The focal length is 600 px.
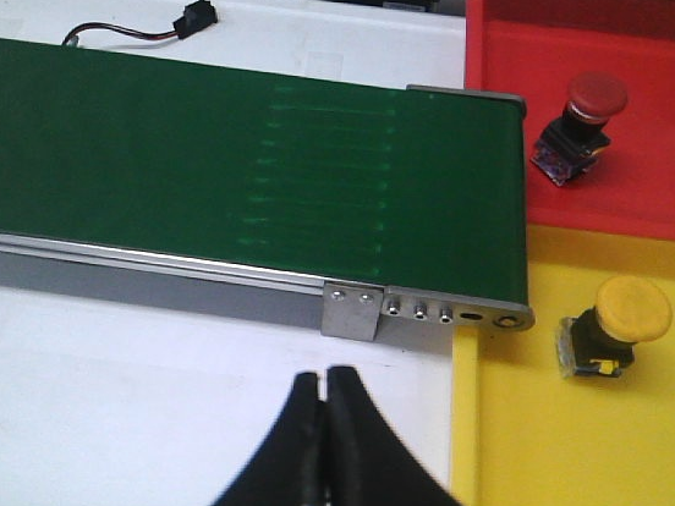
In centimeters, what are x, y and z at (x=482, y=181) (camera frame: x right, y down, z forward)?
(8.7, -4.3, 36.2)

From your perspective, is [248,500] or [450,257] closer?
[248,500]

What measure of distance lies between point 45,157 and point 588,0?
1.465 ft

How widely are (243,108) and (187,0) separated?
0.234 m

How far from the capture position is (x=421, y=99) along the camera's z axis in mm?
395

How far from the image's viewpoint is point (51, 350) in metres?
0.376

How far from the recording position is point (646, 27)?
1.725 feet

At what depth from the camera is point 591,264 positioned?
0.407 metres

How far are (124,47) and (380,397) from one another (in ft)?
1.220

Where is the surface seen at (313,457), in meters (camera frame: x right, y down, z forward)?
(-0.003, 0.028, 0.083)

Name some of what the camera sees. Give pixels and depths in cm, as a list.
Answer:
- red tray (618, 181): 45.0 cm

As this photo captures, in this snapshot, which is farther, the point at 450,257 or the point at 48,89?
the point at 48,89

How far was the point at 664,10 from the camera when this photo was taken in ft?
1.677

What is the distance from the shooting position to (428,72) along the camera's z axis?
0.510m

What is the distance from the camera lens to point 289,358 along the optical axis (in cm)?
37.7

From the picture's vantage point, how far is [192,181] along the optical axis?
35.7cm

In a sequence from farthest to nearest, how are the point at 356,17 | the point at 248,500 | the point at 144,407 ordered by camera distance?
the point at 356,17 > the point at 144,407 > the point at 248,500

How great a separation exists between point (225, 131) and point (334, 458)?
0.315 metres
